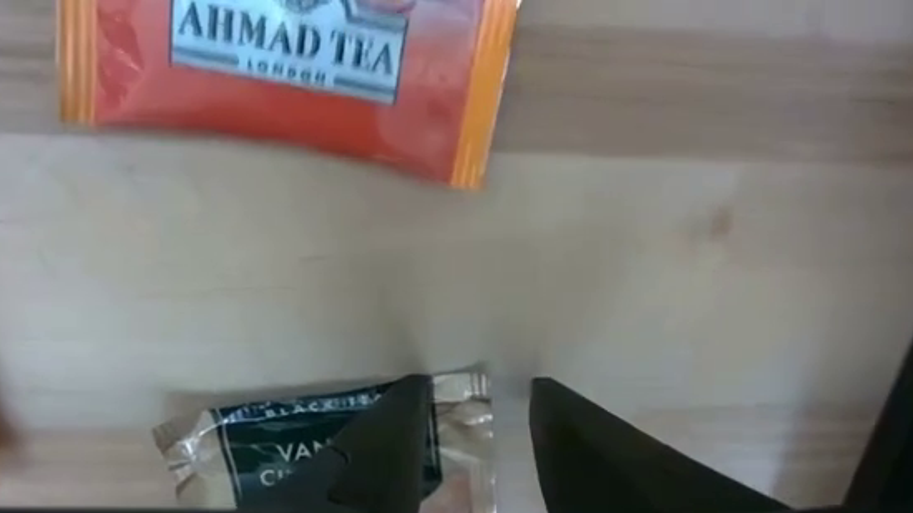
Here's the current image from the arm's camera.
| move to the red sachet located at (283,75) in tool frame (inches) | 1 left; 2 up; 0 back |
